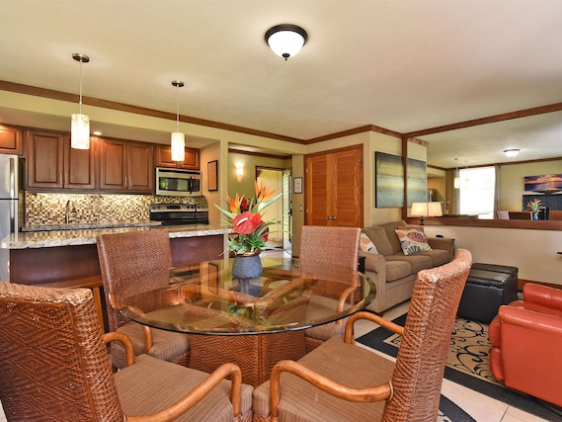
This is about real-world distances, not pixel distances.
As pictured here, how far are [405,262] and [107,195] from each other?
4.39 m

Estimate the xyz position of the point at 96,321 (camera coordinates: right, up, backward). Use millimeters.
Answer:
(-362, -217, -586)

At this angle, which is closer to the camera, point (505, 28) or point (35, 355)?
point (35, 355)

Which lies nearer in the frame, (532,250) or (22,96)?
(22,96)

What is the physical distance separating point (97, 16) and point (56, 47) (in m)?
0.68

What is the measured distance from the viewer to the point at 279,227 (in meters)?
8.17

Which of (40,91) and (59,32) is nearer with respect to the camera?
(59,32)

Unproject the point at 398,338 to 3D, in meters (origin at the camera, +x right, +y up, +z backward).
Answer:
(1.01, -1.10, -2.51)

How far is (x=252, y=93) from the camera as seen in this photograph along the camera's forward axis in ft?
11.1

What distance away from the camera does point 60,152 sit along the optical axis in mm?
4086

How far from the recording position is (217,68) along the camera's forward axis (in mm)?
2776

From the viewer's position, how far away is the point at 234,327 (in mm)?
1101

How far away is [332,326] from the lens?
1.68m

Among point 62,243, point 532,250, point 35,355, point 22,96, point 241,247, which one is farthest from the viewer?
point 532,250

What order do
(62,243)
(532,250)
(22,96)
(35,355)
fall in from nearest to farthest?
(35,355)
(62,243)
(22,96)
(532,250)

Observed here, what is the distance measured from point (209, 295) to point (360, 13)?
2.01 m

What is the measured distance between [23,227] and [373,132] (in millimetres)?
5098

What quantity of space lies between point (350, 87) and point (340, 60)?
2.09 ft

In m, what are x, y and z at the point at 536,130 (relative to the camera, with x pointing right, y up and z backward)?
(4.16, 1.30, -4.68)

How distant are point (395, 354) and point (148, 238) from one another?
2.00 m

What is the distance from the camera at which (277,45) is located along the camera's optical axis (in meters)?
2.16

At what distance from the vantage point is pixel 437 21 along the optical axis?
79.4 inches

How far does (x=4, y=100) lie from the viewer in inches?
120
